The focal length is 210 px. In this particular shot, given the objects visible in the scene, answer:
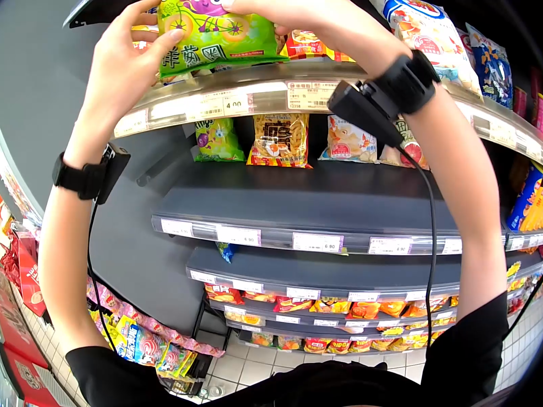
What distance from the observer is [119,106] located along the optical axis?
129 mm

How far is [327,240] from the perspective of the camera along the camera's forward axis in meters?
0.395

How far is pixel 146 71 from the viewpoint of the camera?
0.135m

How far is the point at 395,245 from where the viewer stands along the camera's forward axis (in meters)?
0.363

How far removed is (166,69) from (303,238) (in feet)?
1.205

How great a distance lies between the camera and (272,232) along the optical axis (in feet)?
1.372

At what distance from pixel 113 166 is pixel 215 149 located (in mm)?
437

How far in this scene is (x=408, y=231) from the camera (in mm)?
378

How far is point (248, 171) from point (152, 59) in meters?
0.491

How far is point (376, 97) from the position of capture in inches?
5.21

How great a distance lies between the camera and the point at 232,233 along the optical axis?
1.435ft

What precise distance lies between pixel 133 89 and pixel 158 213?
1.398ft

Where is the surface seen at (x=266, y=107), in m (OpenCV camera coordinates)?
(-0.005, -0.115, 0.233)

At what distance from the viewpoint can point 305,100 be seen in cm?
22.0

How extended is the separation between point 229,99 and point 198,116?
51 mm

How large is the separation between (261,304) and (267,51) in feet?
2.811

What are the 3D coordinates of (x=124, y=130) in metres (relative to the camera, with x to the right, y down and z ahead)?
(-0.254, -0.130, 0.285)

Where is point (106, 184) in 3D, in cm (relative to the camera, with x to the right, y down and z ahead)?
(-18.5, -2.2, 18.3)
